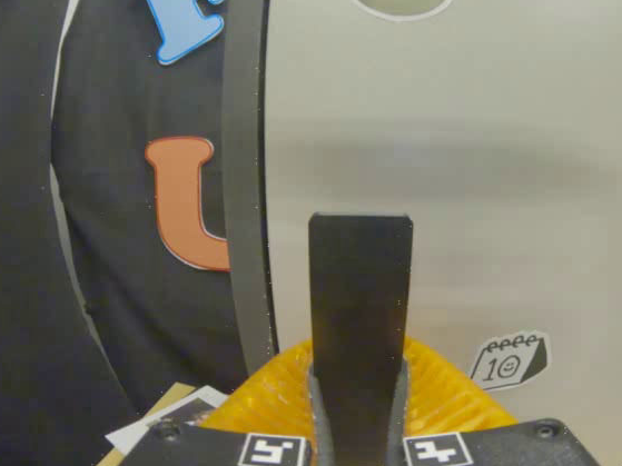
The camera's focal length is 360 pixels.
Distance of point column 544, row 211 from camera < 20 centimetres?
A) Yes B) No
A
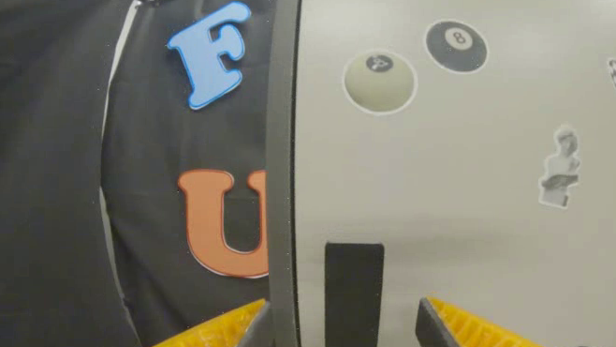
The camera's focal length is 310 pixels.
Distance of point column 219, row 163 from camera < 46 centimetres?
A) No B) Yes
A
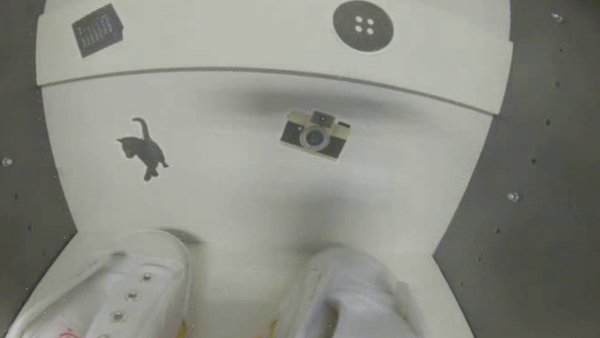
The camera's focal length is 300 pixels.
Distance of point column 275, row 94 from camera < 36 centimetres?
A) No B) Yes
B
